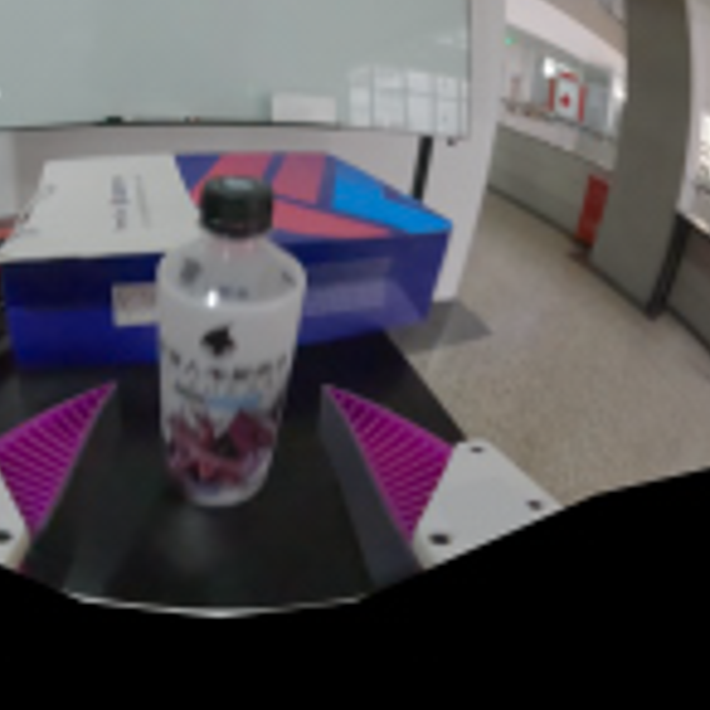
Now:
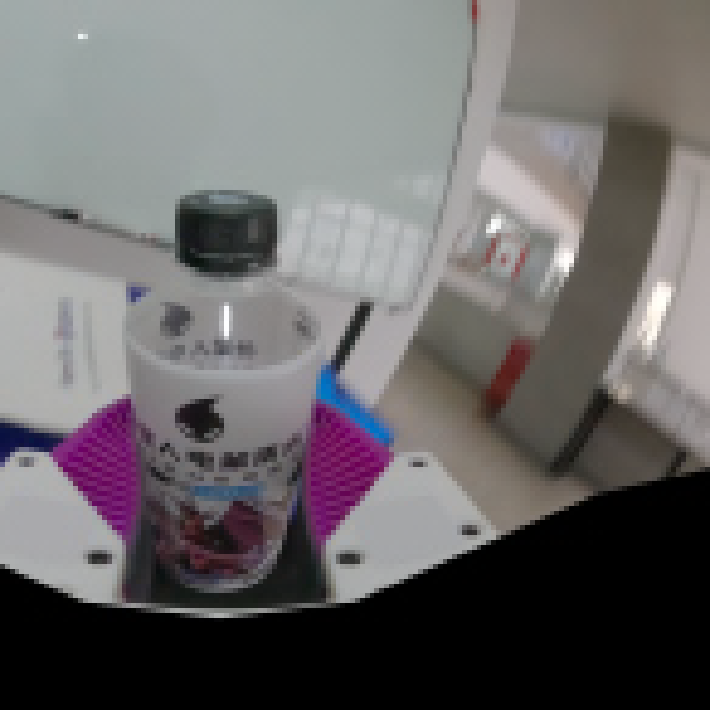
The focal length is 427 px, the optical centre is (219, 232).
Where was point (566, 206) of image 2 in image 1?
[609, 41]
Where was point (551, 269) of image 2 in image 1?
[612, 106]
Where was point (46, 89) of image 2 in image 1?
[58, 24]
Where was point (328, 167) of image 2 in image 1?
[344, 16]
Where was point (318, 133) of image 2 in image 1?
out of view
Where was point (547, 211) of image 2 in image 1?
[593, 48]
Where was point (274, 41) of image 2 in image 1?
out of view
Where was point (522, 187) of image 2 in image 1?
[561, 23]
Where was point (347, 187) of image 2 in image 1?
[369, 30]
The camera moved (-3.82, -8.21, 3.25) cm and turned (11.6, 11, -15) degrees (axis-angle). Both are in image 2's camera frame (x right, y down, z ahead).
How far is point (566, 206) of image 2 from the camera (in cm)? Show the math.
In image 1: (609, 41)
Lens distortion: too large to triangulate
Depth by eye ≈ 319.3 cm
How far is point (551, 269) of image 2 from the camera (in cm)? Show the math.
In image 1: (612, 106)
Lens distortion: too large to triangulate
Depth by eye ≈ 321.9 cm
